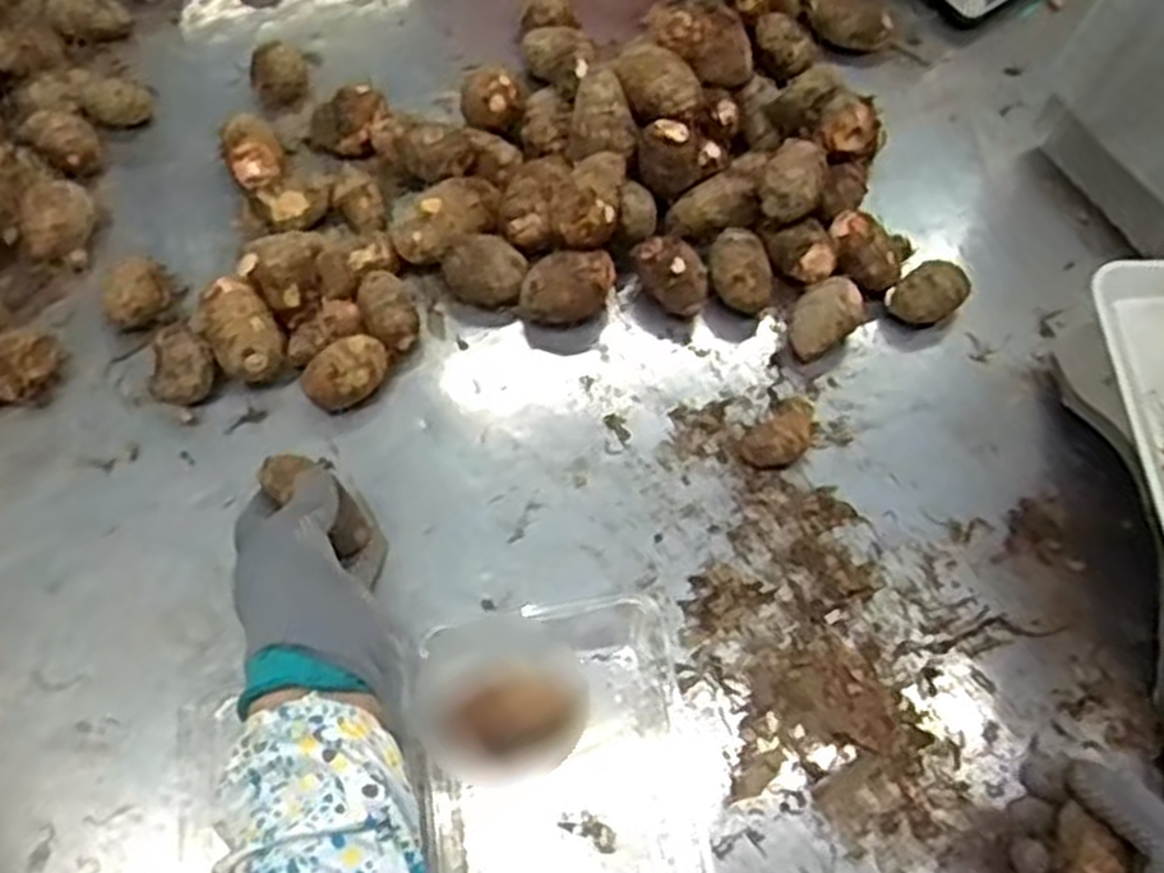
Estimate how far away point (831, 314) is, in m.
0.673
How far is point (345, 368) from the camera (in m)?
0.634
